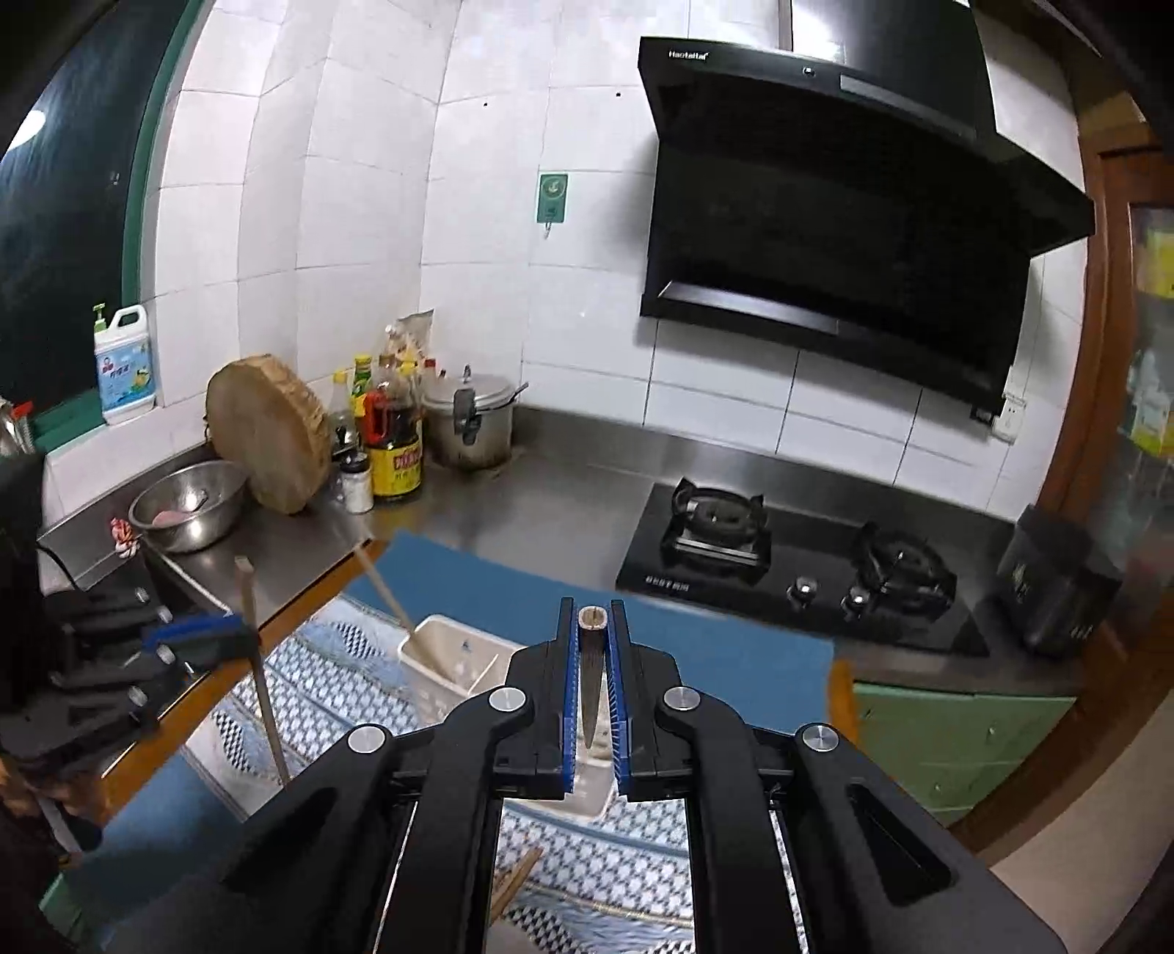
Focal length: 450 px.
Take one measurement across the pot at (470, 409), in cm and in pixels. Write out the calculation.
Real size ≈ 22.2 cm
Edge pixels: (455, 467), (478, 374)
Size in the image = √((478 − 455)² + (467 − 374)²) = 96 px
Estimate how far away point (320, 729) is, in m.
0.377
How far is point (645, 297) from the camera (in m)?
0.897
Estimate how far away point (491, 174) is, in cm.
90.4
